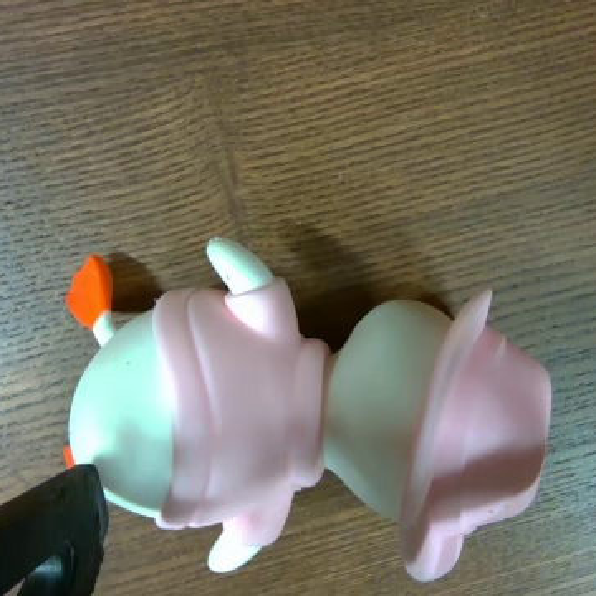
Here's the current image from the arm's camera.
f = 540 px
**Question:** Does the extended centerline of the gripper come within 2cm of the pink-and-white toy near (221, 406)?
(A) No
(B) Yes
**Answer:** (A)

